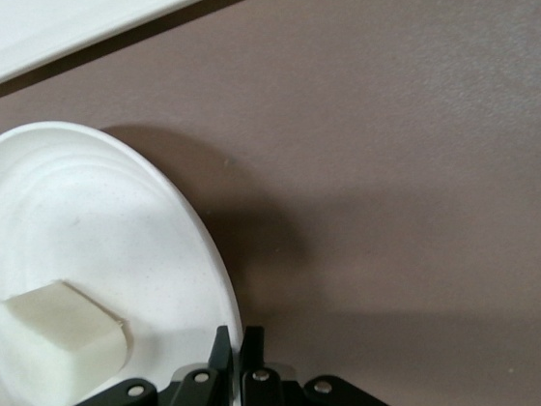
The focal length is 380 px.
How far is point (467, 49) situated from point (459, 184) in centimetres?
4.9

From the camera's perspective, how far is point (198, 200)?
17.7 centimetres

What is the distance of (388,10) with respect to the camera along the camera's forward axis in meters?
0.14

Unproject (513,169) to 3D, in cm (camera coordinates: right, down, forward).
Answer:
(9.0, -1.2, 13.8)

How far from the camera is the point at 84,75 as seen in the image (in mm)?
188

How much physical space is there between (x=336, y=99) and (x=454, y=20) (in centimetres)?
5.0

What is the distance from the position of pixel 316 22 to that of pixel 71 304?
6.81 inches

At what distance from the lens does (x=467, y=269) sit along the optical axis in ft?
0.48

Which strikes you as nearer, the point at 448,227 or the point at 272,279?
the point at 448,227

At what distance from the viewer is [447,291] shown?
150 mm

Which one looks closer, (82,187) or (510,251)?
(510,251)

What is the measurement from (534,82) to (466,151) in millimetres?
31

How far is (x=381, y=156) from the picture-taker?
0.497 ft

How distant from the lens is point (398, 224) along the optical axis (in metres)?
0.15

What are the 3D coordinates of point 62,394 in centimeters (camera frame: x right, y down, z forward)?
(-9.4, 8.7, 16.4)

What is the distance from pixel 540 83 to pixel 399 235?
73 mm

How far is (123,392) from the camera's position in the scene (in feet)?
0.35

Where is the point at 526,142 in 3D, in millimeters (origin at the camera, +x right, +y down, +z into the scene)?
(93, -22, 136)

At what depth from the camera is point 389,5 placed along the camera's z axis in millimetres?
144

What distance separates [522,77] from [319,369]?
0.14m
